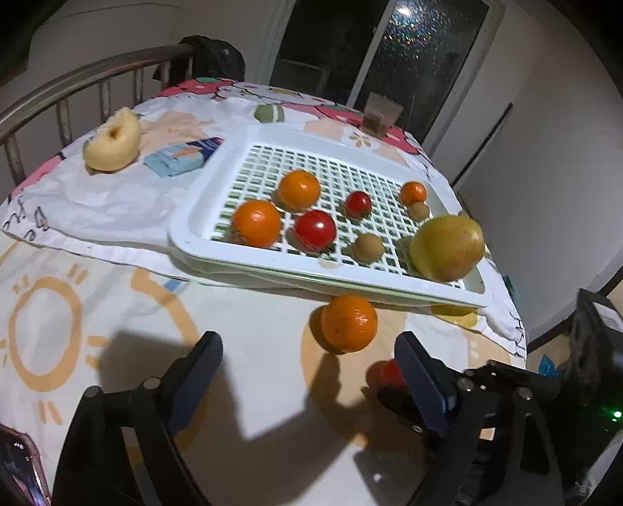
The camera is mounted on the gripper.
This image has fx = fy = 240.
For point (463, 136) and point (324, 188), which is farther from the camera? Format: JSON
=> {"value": "point (463, 136)"}
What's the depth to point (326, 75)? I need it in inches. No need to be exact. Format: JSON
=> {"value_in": 60}
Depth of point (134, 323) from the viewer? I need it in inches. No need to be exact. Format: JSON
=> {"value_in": 5}
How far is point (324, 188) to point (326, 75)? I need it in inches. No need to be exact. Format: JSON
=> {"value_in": 77}
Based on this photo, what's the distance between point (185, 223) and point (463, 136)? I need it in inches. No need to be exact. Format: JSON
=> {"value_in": 88}
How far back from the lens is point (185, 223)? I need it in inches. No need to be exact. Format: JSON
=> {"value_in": 6}
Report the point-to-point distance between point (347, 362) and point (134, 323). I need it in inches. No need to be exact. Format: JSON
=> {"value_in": 6}
